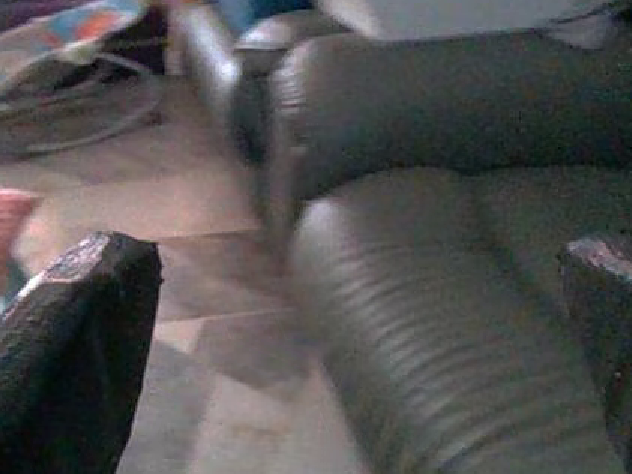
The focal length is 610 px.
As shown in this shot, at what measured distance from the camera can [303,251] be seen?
0.747 metres

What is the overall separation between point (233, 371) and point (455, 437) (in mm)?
683

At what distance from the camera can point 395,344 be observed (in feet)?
1.837

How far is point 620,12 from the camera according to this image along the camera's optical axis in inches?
35.86

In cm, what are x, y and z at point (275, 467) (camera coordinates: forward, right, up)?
(94.3, -6.0, -34.8)

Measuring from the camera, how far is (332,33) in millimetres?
936

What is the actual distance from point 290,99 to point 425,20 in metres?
0.216

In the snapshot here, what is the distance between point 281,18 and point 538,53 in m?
0.427

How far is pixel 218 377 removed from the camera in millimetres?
1097

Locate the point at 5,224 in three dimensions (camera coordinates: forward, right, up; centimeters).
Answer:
(90.5, -45.6, 1.9)

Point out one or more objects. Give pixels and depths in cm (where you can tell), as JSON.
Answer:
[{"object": "baby bouncer", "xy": [65, 32]}, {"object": "sofa seat", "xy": [439, 311], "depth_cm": 57.0}]

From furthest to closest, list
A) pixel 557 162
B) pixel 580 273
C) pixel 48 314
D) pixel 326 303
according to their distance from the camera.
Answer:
1. pixel 557 162
2. pixel 326 303
3. pixel 580 273
4. pixel 48 314

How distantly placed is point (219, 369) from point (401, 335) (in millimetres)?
623

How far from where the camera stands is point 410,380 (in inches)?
20.83

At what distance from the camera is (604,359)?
0.089m

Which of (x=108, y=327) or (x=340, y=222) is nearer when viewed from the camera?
(x=108, y=327)

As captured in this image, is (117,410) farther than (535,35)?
No

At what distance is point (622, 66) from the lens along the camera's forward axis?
0.848 meters
